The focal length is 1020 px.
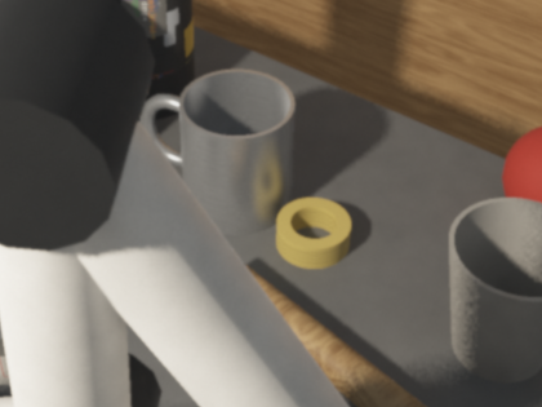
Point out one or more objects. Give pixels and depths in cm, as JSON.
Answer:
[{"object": "cup", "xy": [518, 265], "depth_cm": 64.1}, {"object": "mug", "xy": [232, 164], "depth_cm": 67.2}]

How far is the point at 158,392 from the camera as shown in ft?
1.340

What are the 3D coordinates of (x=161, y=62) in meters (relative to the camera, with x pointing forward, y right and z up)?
(0.777, -0.084, 0.108)

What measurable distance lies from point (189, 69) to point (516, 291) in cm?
31.4

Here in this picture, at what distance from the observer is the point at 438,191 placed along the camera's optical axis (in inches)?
29.60

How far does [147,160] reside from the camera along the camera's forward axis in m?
0.297

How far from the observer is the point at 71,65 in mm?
270

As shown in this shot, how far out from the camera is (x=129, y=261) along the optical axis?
302 millimetres

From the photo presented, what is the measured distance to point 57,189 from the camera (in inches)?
10.69

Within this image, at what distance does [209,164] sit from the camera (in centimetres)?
67.7

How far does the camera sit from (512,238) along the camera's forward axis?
631mm

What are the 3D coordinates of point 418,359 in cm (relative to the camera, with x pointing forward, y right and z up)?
(63.6, 9.1, -9.7)
